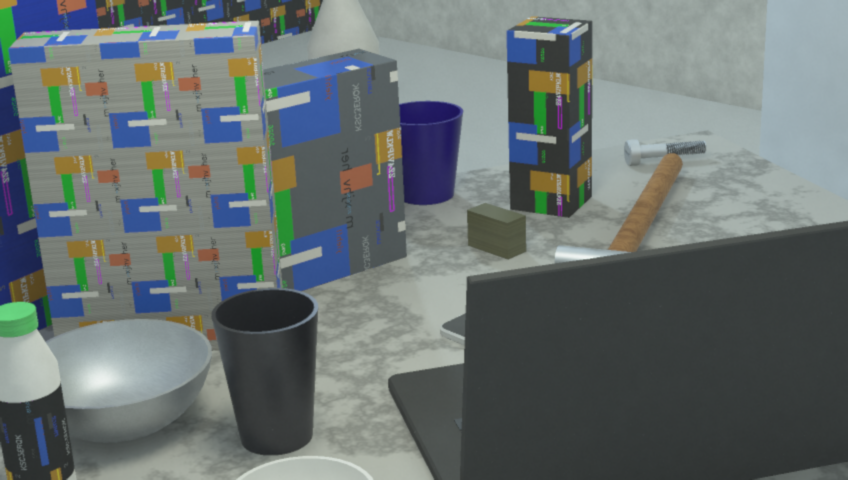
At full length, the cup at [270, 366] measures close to 0.126 metres.
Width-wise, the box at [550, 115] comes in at 0.091 metres.
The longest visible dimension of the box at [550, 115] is 0.207 metres.
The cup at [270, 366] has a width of 0.067 metres.
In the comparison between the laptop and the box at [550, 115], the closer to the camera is the laptop.
